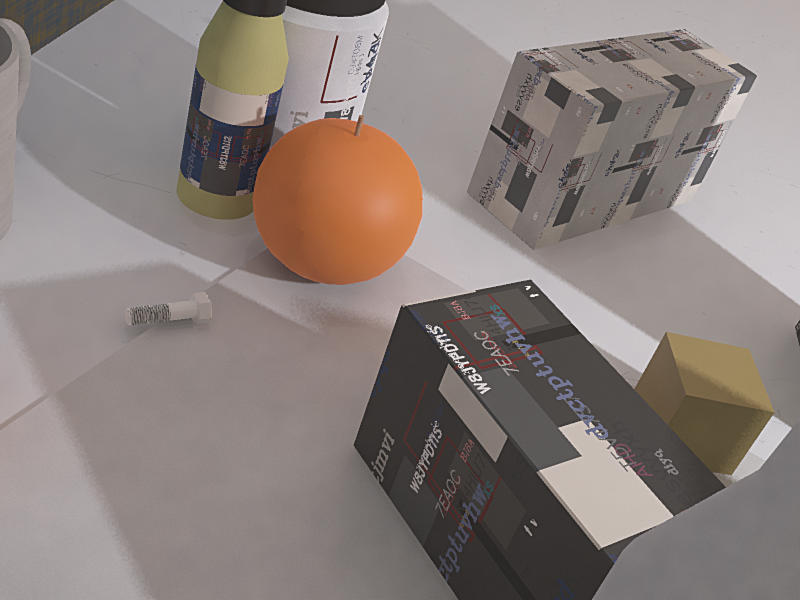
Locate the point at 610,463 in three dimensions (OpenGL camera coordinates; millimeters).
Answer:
(71, -55, -352)

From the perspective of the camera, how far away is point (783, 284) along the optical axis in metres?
0.64

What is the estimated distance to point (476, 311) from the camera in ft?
1.30

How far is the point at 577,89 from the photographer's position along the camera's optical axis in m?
0.55

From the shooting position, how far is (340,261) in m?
0.48

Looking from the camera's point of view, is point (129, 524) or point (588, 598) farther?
point (129, 524)

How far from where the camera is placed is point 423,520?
1.316 feet

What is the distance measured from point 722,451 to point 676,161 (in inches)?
8.82

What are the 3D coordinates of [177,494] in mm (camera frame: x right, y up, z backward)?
(-84, -73, -394)

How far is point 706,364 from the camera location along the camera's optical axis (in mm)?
475

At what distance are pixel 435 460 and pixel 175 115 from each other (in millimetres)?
309

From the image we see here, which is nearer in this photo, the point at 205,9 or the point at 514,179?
the point at 514,179

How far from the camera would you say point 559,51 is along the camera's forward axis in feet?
1.90

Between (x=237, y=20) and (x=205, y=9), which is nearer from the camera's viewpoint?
(x=237, y=20)

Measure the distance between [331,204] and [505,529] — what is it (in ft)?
0.58

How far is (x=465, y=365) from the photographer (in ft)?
1.22

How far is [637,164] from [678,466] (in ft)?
0.94
